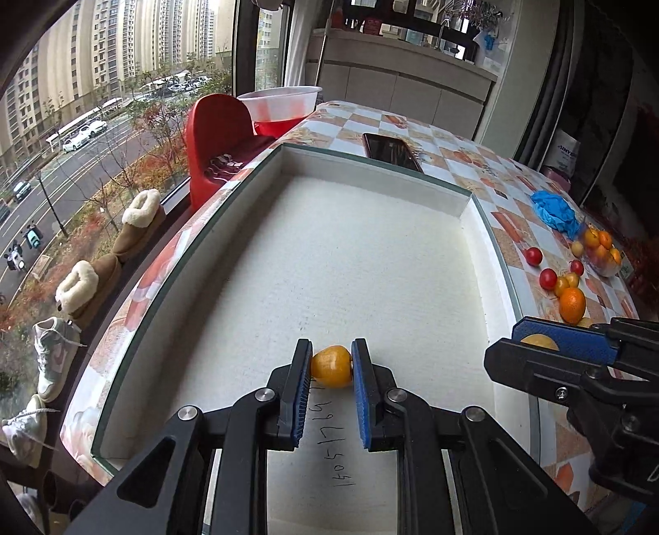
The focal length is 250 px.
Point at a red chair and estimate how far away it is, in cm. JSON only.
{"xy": [218, 136], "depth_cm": 71.6}
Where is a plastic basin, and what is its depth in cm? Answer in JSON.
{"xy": [280, 103], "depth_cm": 83.1}
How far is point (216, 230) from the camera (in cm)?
15.5
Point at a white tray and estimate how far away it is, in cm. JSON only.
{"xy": [371, 173], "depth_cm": 24.3}
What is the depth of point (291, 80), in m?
1.207
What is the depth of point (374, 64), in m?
1.087
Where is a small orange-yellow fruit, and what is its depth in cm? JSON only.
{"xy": [332, 367], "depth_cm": 11.1}
